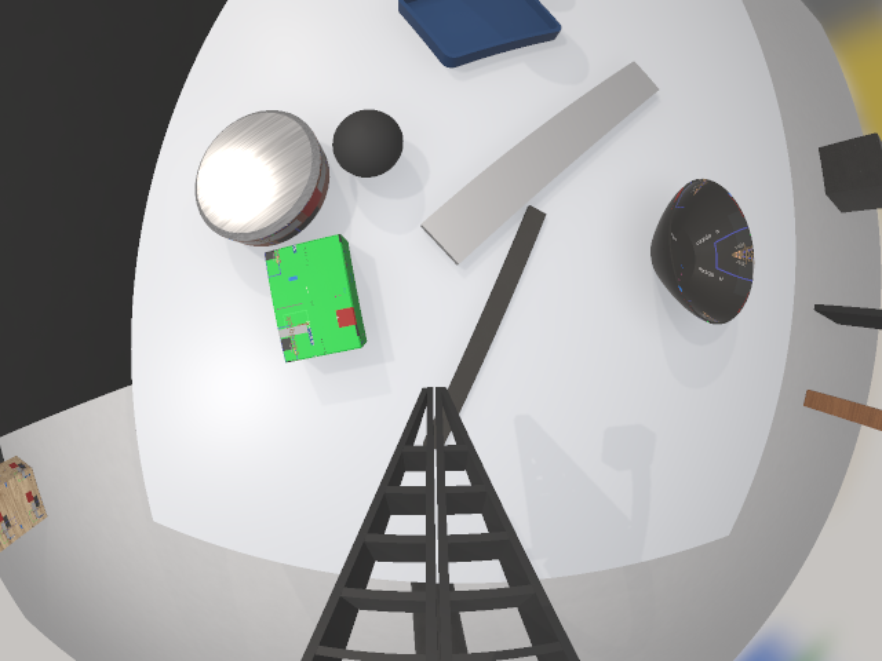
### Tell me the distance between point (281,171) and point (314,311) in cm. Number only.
8

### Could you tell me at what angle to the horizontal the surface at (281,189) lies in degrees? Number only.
0

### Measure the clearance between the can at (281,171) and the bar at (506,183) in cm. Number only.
6

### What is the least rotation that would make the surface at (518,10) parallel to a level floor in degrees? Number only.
0

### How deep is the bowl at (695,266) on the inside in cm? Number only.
5

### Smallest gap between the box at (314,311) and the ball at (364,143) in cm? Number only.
4

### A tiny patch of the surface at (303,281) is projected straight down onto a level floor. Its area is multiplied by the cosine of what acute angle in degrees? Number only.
0

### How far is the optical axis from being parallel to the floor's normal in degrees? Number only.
8

